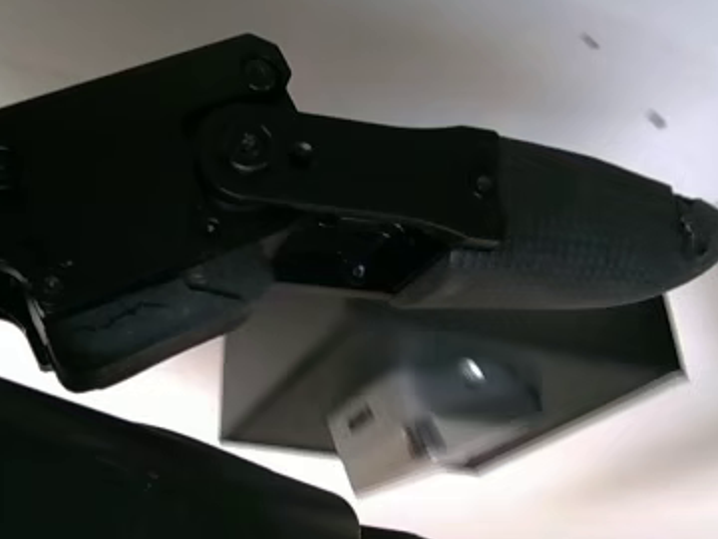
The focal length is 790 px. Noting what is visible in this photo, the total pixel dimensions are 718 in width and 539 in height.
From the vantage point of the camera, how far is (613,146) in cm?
17.0

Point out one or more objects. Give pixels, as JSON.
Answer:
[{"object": "box", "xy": [447, 360]}]

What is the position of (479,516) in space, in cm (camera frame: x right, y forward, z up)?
(6.9, 45.1, -14.2)

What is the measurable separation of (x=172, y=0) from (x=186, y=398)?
0.168 m

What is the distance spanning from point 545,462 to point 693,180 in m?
0.211

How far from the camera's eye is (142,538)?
6.6cm

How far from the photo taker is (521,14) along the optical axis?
0.141 m

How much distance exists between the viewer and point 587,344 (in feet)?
0.568

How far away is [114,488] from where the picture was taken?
6.5 cm

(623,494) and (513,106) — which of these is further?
(623,494)

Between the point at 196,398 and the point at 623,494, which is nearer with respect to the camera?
the point at 196,398

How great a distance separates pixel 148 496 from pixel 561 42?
11.4cm

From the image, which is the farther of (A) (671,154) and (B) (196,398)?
(B) (196,398)

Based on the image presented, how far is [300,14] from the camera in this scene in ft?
0.454

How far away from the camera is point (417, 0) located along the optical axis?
0.137 m

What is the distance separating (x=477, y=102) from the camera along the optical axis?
15.9cm

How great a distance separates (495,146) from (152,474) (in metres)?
0.052

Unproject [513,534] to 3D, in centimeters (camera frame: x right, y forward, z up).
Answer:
(9.8, 49.9, -16.8)
